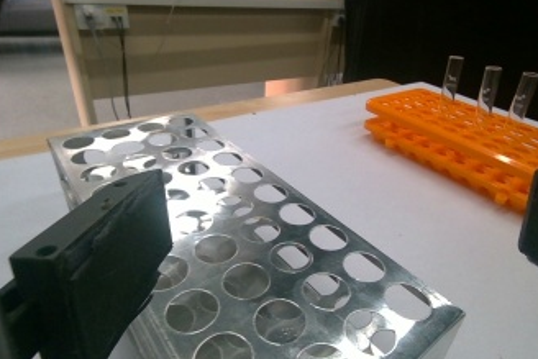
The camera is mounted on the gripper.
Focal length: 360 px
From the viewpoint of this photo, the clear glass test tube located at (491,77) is 35.0cm away.
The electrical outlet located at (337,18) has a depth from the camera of 186.3cm.
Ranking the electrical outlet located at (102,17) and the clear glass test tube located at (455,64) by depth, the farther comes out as the electrical outlet.
